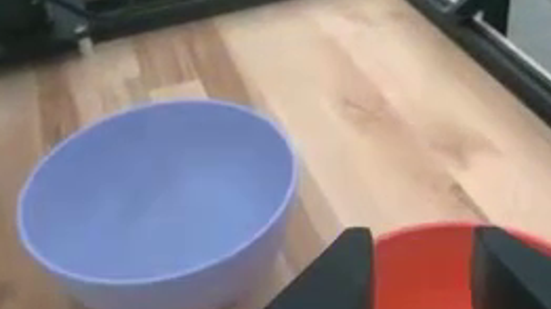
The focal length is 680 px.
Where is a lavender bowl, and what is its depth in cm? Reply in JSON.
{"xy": [158, 194], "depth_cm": 43.6}
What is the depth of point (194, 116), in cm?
43.0
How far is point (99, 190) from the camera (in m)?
0.415
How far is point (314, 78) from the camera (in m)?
0.581
